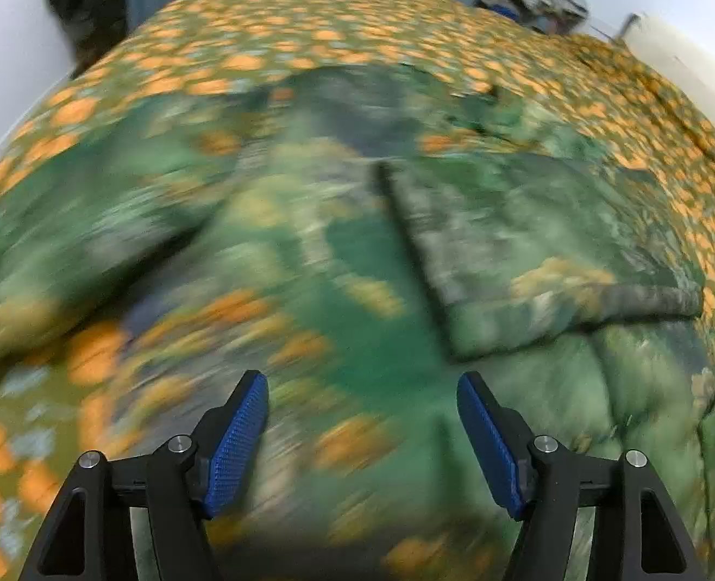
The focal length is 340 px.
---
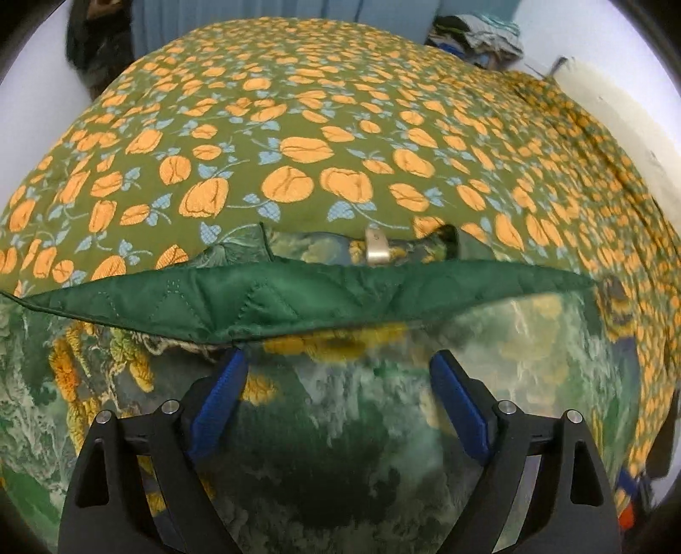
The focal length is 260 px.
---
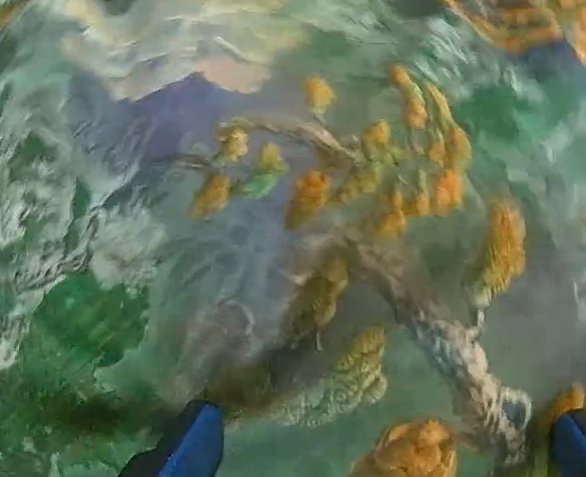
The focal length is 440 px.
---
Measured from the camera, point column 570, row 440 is 8.3 cm away.
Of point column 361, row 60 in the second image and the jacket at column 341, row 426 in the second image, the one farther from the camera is point column 361, row 60 in the second image.
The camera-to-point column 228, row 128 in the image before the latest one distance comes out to 23.3 cm.
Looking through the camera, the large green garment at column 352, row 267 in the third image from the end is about 17.5 cm away.
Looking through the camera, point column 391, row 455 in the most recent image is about 9.8 cm away.
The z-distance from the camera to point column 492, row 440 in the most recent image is 9.9 cm.
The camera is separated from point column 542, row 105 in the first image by 46.0 cm.
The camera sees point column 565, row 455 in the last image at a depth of 8.4 cm.
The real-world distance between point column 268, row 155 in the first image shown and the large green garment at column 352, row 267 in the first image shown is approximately 10.2 cm.
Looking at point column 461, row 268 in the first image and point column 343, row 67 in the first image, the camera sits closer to point column 461, row 268 in the first image.
